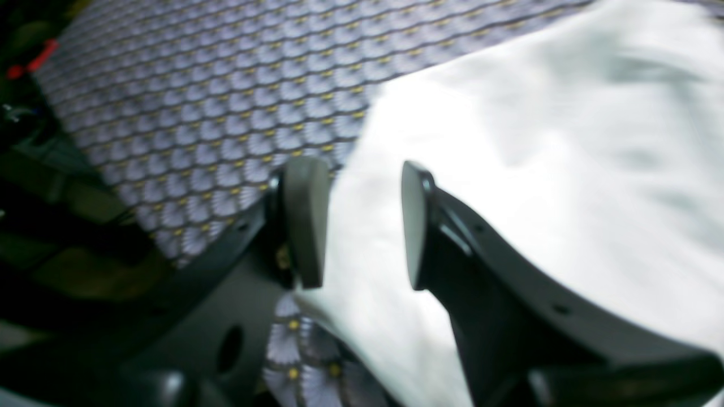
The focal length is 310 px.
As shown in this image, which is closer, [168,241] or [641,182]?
[641,182]

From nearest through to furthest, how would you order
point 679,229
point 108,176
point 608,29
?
point 679,229 → point 608,29 → point 108,176

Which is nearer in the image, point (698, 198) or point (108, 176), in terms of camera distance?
point (698, 198)

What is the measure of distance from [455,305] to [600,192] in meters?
0.164

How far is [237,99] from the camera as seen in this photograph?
30.5 cm

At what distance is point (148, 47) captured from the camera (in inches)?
14.94

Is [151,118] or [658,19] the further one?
[151,118]

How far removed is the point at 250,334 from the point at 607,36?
0.966 ft

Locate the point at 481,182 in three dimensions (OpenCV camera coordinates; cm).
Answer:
(8.0, -1.5, 20.8)

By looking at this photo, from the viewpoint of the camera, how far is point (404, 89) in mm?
244

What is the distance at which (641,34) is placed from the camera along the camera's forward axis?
0.217 meters

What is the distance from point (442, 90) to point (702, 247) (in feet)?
0.593

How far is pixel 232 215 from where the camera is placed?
257mm

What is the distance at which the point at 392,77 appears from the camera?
0.263m

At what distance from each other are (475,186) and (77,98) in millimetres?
481

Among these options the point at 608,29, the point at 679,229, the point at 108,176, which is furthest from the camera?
the point at 108,176

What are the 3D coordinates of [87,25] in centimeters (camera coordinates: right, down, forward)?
(-40.4, -26.4, 44.9)

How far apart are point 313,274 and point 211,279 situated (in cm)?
3.3

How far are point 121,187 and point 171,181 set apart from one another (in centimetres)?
6.0

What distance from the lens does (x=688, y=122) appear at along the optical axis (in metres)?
0.191

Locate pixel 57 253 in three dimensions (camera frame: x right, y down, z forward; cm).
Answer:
(-131.7, 21.4, 132.2)

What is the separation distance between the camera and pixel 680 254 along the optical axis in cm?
16.5

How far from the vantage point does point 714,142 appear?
18.2 cm
